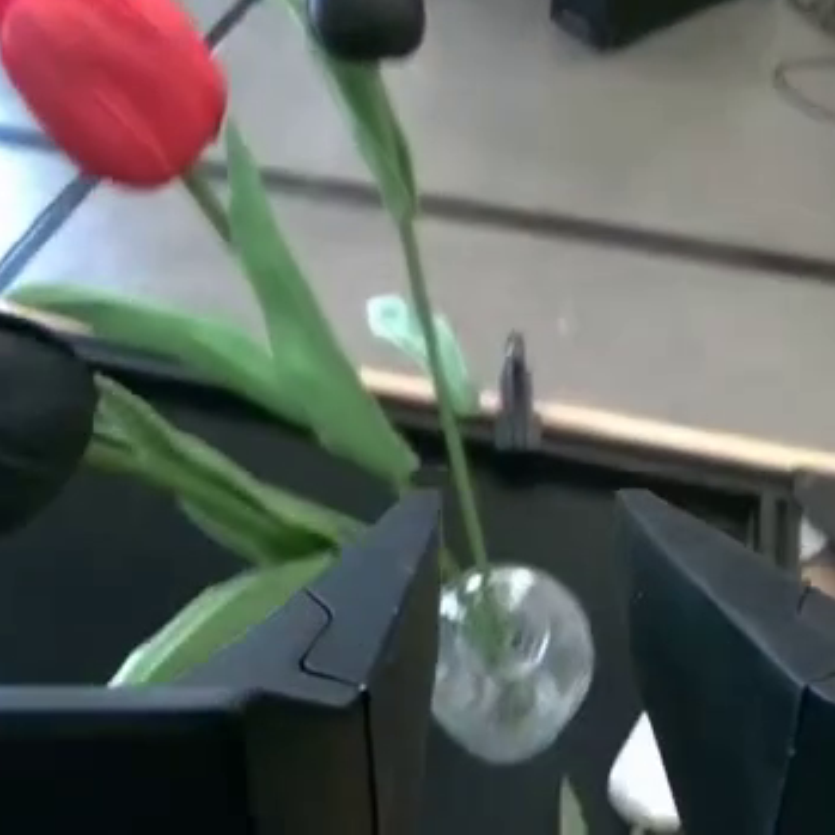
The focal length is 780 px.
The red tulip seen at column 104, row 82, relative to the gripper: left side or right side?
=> left
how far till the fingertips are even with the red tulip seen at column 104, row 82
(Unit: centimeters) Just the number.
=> 3.3
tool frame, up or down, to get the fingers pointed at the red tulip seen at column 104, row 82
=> up
